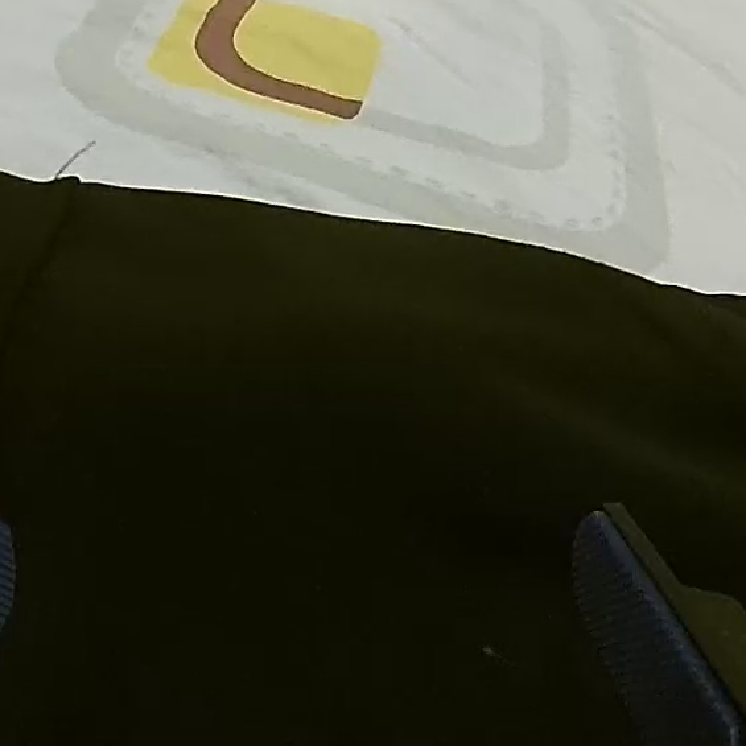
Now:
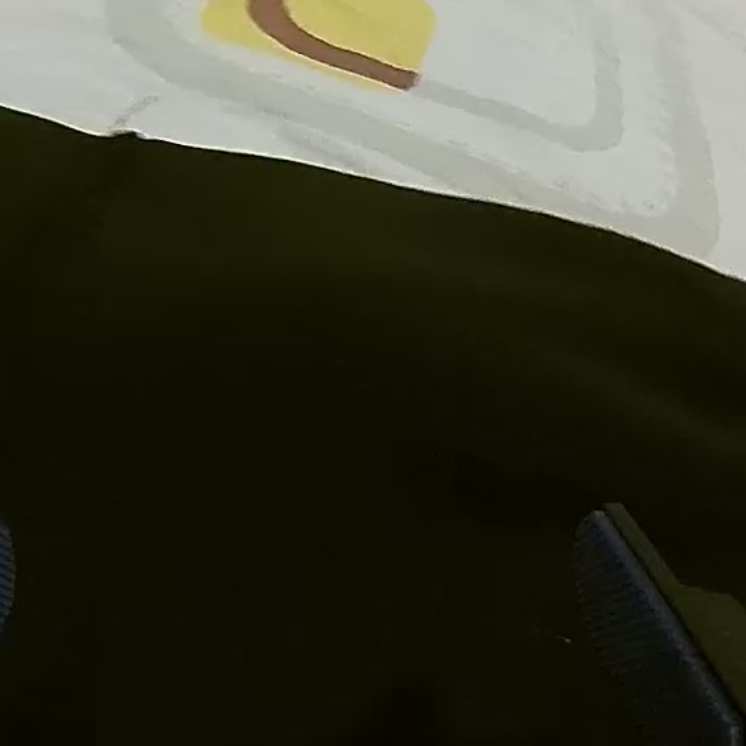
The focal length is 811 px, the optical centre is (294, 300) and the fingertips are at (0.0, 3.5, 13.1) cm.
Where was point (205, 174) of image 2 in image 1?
[146, 214]
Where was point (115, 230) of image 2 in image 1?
[62, 271]
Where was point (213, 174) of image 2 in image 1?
[154, 214]
